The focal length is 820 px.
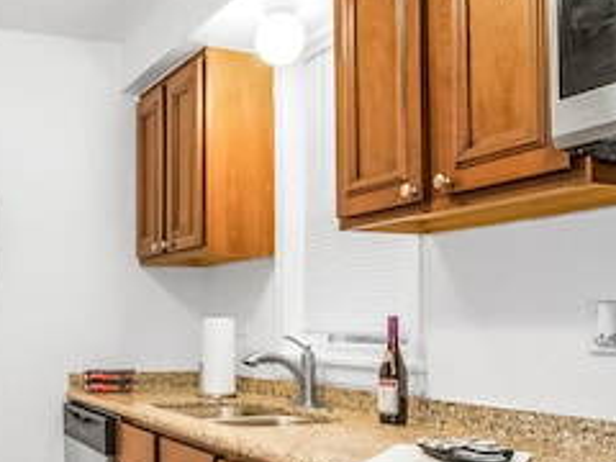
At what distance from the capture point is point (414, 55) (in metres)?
2.00

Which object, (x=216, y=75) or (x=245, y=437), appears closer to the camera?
(x=245, y=437)

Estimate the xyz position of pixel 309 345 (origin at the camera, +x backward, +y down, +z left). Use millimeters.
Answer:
(-3013, 418, 7)

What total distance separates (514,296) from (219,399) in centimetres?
138

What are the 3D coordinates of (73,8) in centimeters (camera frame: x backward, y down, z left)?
(-325, -89, 94)

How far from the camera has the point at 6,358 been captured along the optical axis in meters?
3.28

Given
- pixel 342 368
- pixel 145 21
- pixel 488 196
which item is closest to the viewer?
pixel 488 196

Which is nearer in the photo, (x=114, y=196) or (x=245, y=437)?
(x=245, y=437)

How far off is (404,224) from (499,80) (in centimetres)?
52

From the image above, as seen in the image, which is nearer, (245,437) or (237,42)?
(245,437)

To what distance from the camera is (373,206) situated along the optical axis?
213 cm

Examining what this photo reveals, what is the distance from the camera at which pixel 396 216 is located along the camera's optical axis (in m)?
2.08

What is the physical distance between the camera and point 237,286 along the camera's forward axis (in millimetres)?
3530

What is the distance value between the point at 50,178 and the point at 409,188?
6.54 feet

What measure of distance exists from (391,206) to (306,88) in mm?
1218

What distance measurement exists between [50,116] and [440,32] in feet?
6.84

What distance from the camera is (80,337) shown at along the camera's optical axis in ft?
11.3

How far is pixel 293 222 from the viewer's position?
3.20 meters

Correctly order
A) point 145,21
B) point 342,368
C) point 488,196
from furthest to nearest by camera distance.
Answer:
point 145,21 → point 342,368 → point 488,196

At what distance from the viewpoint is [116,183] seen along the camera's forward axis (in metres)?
3.63

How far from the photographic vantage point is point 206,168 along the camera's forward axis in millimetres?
3059

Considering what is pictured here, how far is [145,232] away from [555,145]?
2.23m

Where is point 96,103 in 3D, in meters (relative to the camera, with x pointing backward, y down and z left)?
(-3.61, -0.57, 0.95)
